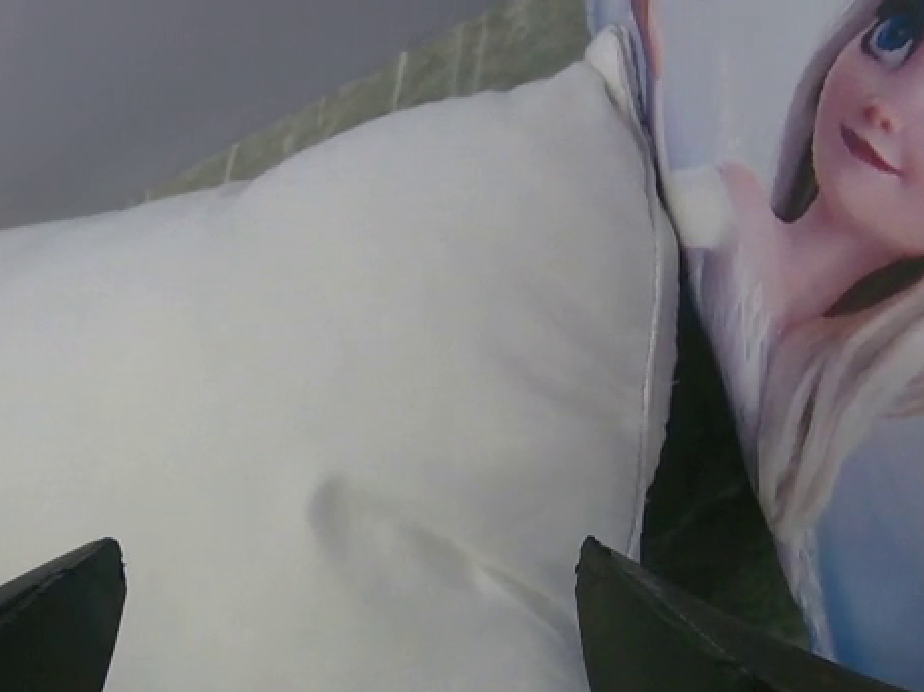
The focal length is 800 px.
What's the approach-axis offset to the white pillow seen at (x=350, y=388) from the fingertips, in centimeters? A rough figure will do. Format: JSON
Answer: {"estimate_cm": 10}
